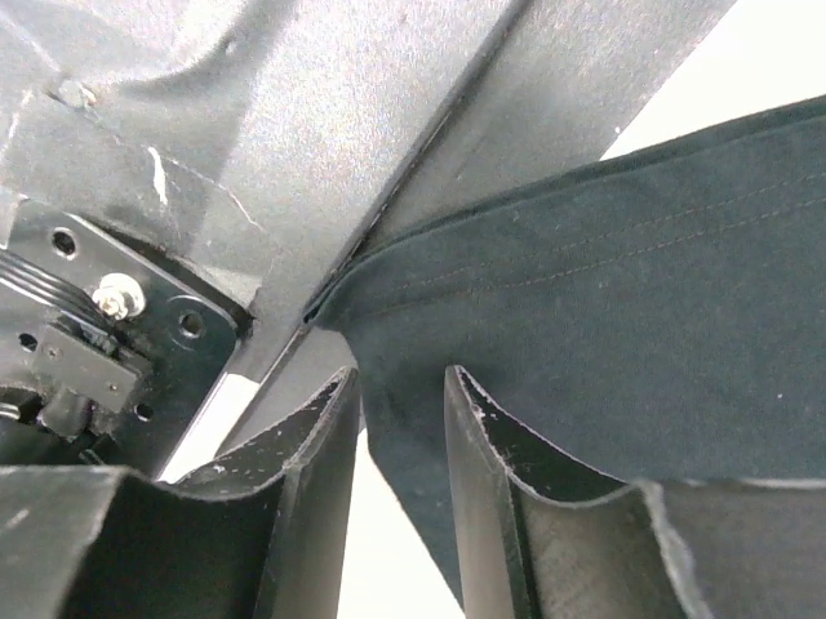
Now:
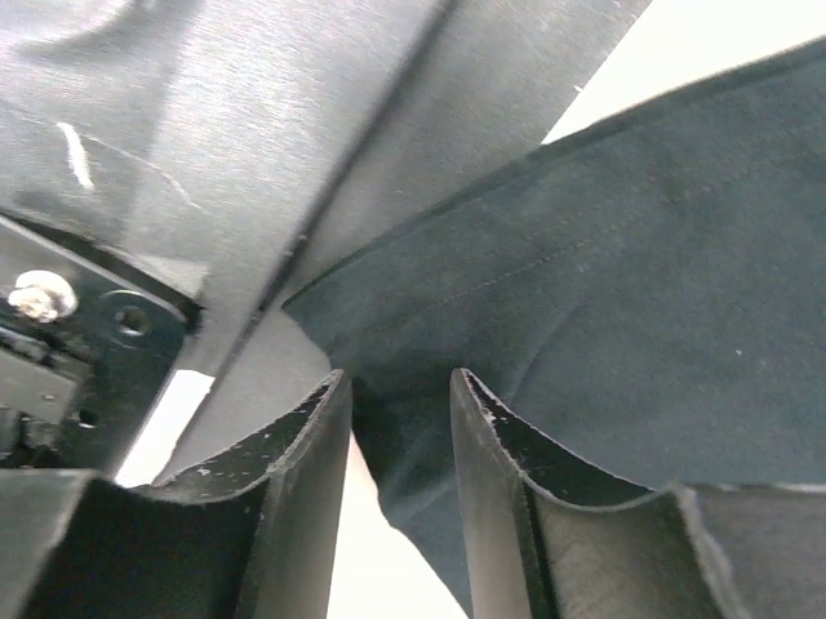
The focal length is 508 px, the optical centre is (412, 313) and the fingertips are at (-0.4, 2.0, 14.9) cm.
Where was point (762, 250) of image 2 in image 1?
[805, 292]
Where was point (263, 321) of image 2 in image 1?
[308, 336]
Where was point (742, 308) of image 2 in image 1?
[785, 351]
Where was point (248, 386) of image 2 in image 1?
[291, 397]
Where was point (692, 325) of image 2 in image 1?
[729, 363]
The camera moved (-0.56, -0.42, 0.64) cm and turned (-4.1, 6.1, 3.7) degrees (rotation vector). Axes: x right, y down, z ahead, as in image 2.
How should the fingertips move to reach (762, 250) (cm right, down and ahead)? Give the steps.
Same point in image 1: (805, 292)
Lens distortion: small
Without the rotation = (805, 292) rotated by (4.1, -6.1, -3.7) degrees = (724, 236)
Disparity in x = 724 - 762 = -38 px
Pixels from centre = 724 - 412 = 312 px
Depth = (focal length * move right - pixels from centre * move ahead) / disparity = (508 * (-0.56) - 312 * 0.64) / (-38) = (-284.48 - 199.68) / (-38) = -484.16 / (-38) = 12.7 cm
Right of the camera ≈ 8.9 cm
Down from the camera ≈ -1.6 cm
Offset = (right, down, depth) - fingertips = (8.9, -1.6, 12.7) - (-0.4, 2.0, 14.9) = (9.3, -3.6, -2.2) cm
Is that point where the fingertips would close? no
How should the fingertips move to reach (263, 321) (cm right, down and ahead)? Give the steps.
Same point in image 1: (308, 336)
Lens distortion: small
Without the rotation = (308, 336) rotated by (4.1, -6.1, -3.7) degrees = (251, 308)
Disparity in y = 308 - 321 = -13 px
Pixels from centre = 308 - 313 = -5 px
Depth = (focal length * move down - pixels from centre * move ahead) / disparity = (508 * (-0.42) - (-5) * 0.64) / (-13) = (-213.36 - (-3.2)) / (-13) = -210.16 / (-13) = 16.2 cm
Right of the camera = (x - centre x) * depth / focal length = (263 - 412) * 16.2 / 508 = -4.8 cm
Down from the camera = (y - centre y) * depth / focal length = (321 - 313) * 16.2 / 508 = 0.3 cm
Offset = (right, down, depth) - fingertips = (-4.8, 0.3, 16.2) - (-0.4, 2.0, 14.9) = (-4.4, -1.7, 1.3) cm
Is that point where the fingertips would close? no
